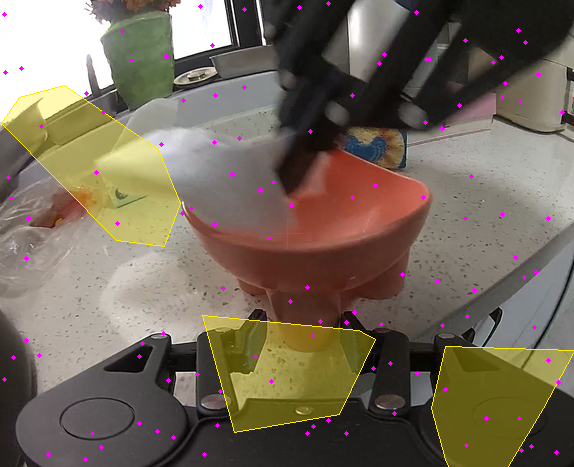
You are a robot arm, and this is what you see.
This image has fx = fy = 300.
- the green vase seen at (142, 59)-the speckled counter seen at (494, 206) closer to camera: The speckled counter
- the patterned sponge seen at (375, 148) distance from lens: 32.5 cm
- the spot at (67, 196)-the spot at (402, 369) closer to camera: The spot at (402, 369)
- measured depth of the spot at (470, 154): 34.4 cm
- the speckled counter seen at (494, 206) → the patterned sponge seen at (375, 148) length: 15.0 cm
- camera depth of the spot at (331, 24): 9.5 cm
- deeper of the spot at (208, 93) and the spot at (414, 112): The spot at (208, 93)
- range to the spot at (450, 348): 8.0 cm
